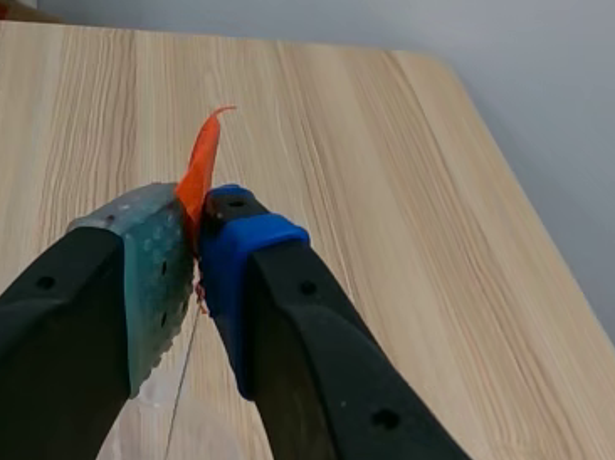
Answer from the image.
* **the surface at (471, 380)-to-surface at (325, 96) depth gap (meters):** 0.207
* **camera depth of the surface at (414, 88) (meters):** 0.768
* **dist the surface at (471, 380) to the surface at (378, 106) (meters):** 0.333
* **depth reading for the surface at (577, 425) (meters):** 0.512
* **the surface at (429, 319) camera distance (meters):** 0.547
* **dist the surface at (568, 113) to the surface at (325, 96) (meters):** 0.304
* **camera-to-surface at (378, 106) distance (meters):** 0.731
